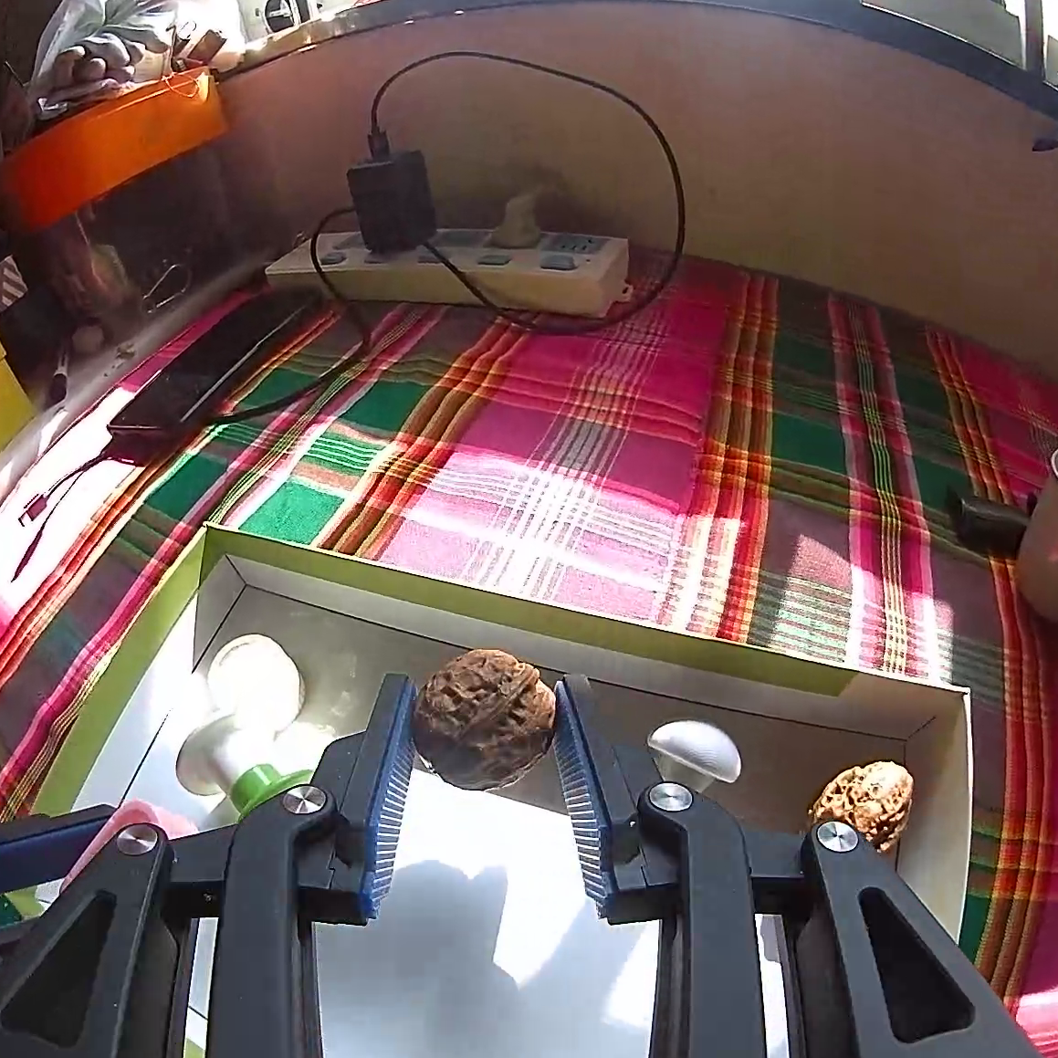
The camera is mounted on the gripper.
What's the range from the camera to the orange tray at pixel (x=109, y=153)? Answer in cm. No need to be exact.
28 cm.

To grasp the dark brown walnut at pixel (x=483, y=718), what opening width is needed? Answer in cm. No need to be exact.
3 cm.

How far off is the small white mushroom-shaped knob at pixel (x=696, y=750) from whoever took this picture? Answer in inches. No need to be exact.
5 in.

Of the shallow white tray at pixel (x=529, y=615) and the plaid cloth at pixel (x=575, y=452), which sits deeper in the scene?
The plaid cloth.

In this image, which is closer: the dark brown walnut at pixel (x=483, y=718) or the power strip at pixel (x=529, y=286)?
The dark brown walnut.

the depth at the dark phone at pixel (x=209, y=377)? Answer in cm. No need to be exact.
29 cm.

